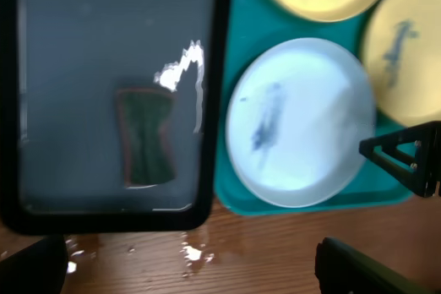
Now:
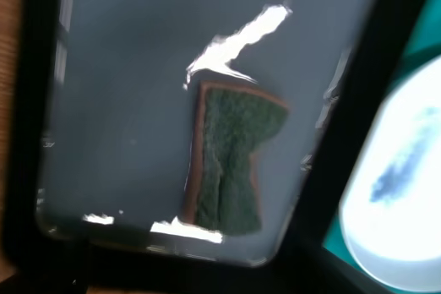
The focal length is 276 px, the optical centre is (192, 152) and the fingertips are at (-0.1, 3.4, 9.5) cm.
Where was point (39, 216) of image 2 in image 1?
[22, 202]
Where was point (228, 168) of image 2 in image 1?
[144, 141]
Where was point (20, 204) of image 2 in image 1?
[9, 196]
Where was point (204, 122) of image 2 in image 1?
[123, 115]
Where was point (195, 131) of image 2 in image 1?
[119, 121]
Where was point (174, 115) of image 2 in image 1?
[103, 115]
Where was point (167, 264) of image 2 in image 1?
[119, 216]
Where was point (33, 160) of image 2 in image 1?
[14, 160]
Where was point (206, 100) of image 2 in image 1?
[120, 100]
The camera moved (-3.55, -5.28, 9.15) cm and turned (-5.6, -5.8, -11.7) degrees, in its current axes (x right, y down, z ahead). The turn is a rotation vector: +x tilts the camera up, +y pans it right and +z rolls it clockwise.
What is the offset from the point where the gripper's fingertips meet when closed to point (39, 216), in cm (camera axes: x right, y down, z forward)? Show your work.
Match in image 1: (22, 202)
Lens distortion: small
Without the rotation = (22, 202) rotated by (5.6, 5.8, 11.7) degrees = (56, 142)
Disparity in y = 142 - 216 = -74 px
Pixels from centre = 142 - 152 = -10 px
Depth = (focal length * move down - pixels from centre * move ahead) / disparity = (276 * (-5.28) - (-10) * 9.15) / (-74) = (-1457.28 - (-91.5)) / (-74) = -1365.78 / (-74) = 18.5 cm
Right of the camera ≈ -10.4 cm
Down from the camera ≈ 4.4 cm
Offset = (right, down, depth) - fingertips = (-10.4, 4.4, 18.5) - (-0.1, 3.4, 9.5) = (-10.3, 1.0, 9.0) cm
Is that point where the fingertips would close? no
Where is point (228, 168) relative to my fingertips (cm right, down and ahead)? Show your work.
Match in image 1: (144, 141)
Lens distortion: small
Without the rotation = (144, 141) rotated by (5.6, 5.8, 11.7) degrees = (178, 108)
Disparity in y = 108 - 168 = -60 px
Pixels from centre = 108 - 152 = -44 px
Depth = (focal length * move down - pixels from centre * move ahead) / disparity = (276 * (-5.28) - (-44) * 9.15) / (-60) = (-1457.28 - (-402.6)) / (-60) = -1054.68 / (-60) = 17.6 cm
Right of the camera = (x - centre x) * depth / focal length = (228 - 192) * 17.6 / 276 = 2.3 cm
Down from the camera = (y - centre y) * depth / focal length = (168 - 152) * 17.6 / 276 = 1.0 cm
Offset = (right, down, depth) - fingertips = (2.3, 1.0, 17.6) - (-0.1, 3.4, 9.5) = (2.4, -2.4, 8.1) cm
Is that point where the fingertips would close? no
